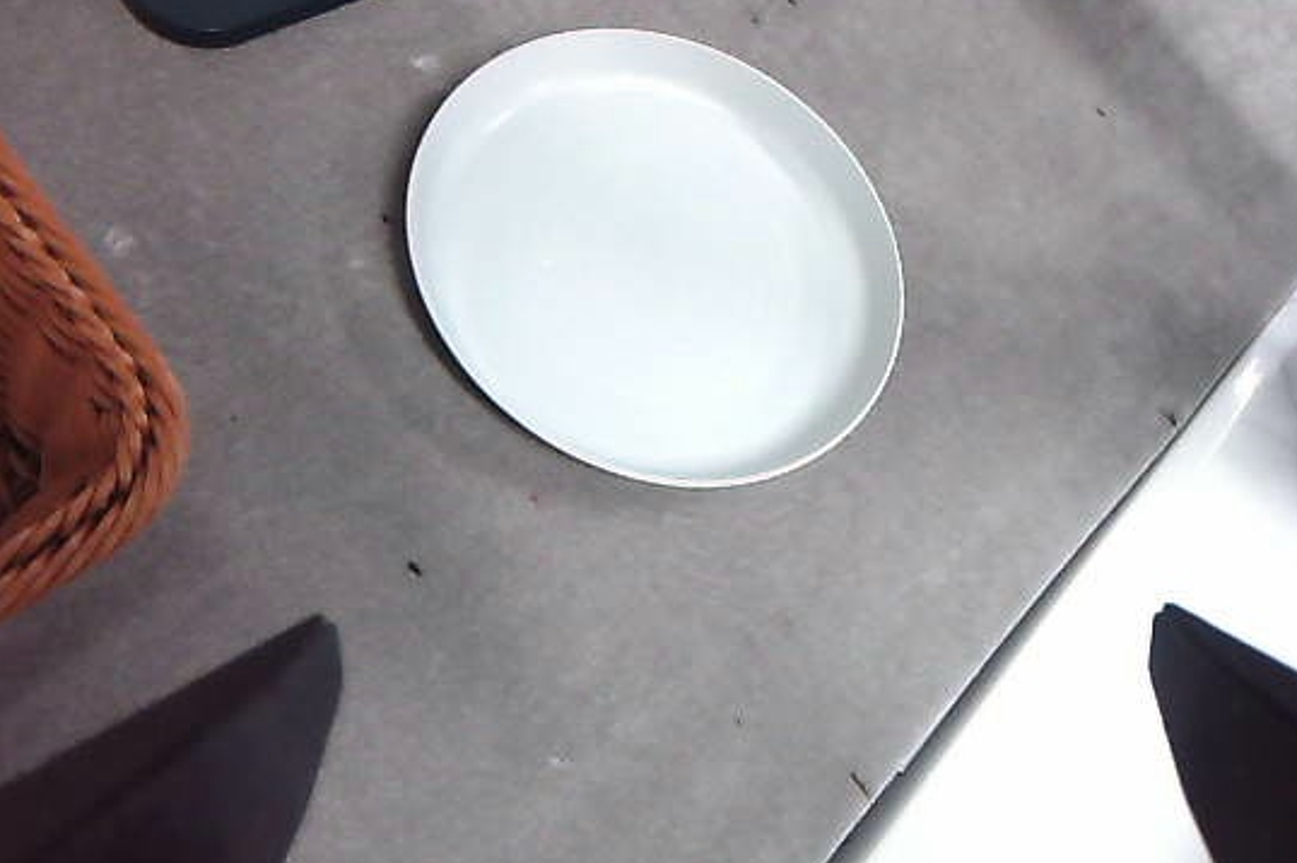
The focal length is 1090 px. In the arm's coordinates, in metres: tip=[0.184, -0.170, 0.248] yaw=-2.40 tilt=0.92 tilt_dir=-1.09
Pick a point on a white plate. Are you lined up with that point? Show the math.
White plate: at (654, 259)
Going straight down, the gripper lands at: (501, 861)
Error right in the picture ≈ 0.033 m
Error up in the picture ≈ 0.206 m
Picture right, in the arm's axes = (cos(yaw), sin(yaw)) = (cos(-2.40), sin(-2.40)) = (-0.737, -0.675)
Picture up, in the arm's axes = (-sin(yaw), cos(yaw)) = (0.675, -0.737)
Move = error right × picture right + error up × picture up = 0.033 × (-0.737, -0.675) + 0.206 × (0.675, -0.737) = (0.115, -0.174) m
Target = tip + move = (0.184, -0.170) + (0.115, -0.174) = (0.299, -0.344) m
Length of the move = √(0.115² + (-0.174)²) = 0.209 m
Lined up (within 0.02 m)? 0.209 ≥ 0.02, so no
